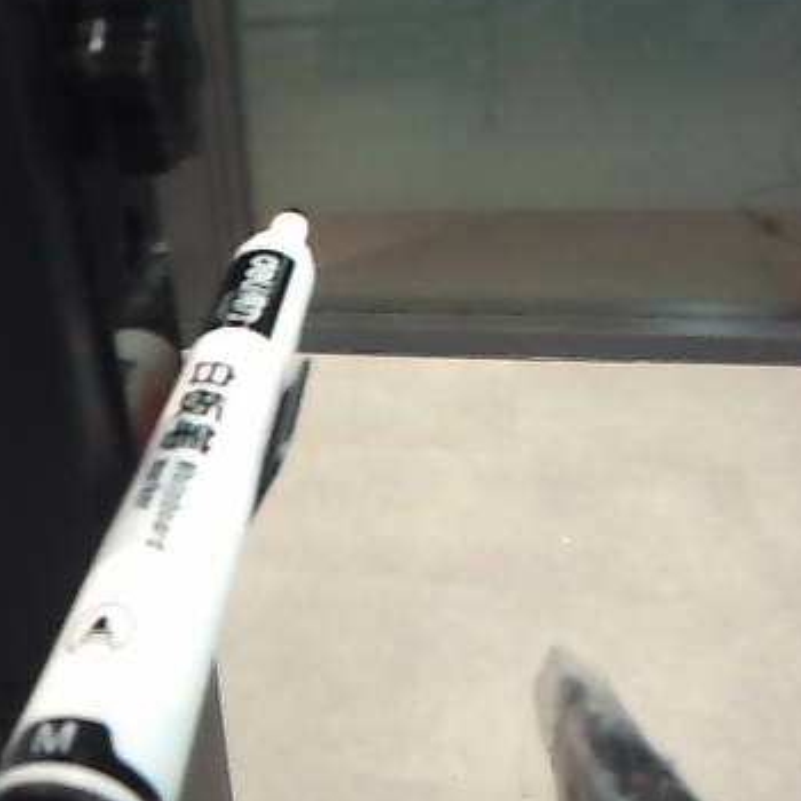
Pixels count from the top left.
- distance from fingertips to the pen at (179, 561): 0.8 inches
